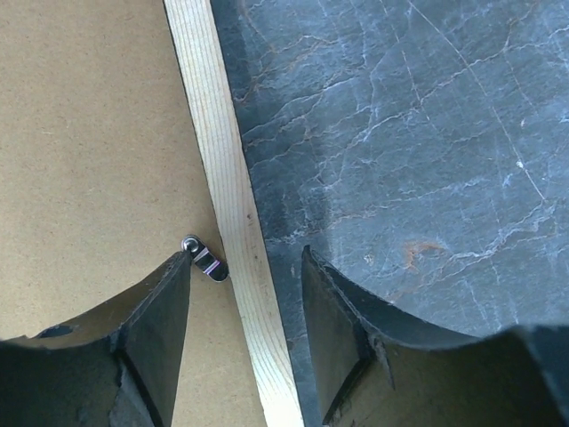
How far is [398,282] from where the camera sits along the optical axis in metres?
0.17

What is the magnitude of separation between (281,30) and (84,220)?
108 millimetres

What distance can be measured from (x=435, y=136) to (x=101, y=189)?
0.448 ft

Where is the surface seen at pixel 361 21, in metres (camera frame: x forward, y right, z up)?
(0.151, 0.029, 0.074)

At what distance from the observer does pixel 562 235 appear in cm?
17.5

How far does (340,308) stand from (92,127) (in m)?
0.12

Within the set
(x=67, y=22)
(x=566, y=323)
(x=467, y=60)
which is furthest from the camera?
(x=566, y=323)

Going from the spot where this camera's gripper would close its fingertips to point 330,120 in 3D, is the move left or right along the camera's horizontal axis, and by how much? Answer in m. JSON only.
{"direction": "right", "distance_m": 0.033}

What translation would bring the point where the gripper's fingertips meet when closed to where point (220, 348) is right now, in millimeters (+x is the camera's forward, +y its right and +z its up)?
(13, -12, -40)

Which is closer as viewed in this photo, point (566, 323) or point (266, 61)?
point (266, 61)

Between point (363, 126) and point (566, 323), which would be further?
point (566, 323)

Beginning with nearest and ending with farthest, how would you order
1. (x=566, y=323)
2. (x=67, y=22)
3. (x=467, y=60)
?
(x=67, y=22) → (x=467, y=60) → (x=566, y=323)

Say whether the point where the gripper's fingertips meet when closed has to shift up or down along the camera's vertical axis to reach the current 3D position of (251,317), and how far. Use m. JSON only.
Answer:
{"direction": "down", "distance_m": 0.023}

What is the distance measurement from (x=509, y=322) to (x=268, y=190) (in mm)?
124

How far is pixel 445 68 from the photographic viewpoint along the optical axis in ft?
0.52

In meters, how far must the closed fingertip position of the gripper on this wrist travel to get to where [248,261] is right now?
0.005

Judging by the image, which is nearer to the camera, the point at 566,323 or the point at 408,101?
the point at 408,101

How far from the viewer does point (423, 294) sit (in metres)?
0.17

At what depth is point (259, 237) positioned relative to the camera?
14.2 cm

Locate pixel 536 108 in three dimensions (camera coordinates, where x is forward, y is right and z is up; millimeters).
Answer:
(164, 101, 43)

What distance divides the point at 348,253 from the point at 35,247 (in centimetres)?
13.1

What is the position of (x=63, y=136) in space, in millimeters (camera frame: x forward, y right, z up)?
(142, -86, 30)

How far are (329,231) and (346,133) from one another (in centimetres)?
4.1

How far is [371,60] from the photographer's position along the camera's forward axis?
0.506 feet

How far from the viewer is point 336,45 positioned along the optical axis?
0.498ft

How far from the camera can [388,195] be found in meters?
0.17

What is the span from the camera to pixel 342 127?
0.16 metres
